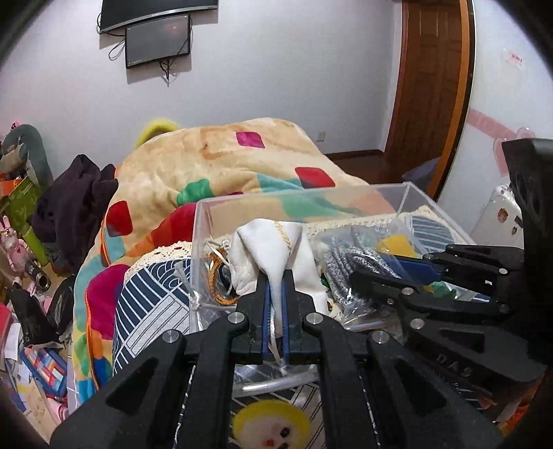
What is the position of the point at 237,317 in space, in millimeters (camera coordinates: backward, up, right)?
(-77, -37, -15)

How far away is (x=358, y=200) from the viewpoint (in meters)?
0.231

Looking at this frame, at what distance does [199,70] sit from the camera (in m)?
0.994

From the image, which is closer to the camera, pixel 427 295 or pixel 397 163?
pixel 427 295

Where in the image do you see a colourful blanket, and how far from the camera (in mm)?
(214, 159), 543 mm

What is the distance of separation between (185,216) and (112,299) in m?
0.224

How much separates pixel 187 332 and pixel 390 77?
244.4 cm

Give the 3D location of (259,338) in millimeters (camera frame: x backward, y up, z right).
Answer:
(-71, -43, -7)

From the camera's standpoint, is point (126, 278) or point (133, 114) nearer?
point (126, 278)

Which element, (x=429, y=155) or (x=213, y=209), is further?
(x=429, y=155)

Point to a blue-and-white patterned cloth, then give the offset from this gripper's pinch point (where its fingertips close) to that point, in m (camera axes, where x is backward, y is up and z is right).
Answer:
[152, 301], offset (-0.044, -0.042, -0.122)

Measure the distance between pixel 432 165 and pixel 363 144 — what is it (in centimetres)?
82.6

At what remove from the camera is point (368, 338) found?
0.064 meters

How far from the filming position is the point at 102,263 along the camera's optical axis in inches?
13.80

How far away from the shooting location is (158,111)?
1041 millimetres

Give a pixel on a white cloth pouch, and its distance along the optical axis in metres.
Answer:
(273, 256), 0.109 metres

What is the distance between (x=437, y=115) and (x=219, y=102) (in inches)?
70.64

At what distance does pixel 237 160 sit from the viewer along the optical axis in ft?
1.744

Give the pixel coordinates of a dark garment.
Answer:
[76,197]

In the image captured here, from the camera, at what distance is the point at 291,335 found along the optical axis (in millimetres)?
70

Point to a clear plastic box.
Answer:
[346, 197]

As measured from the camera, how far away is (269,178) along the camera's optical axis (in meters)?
0.468
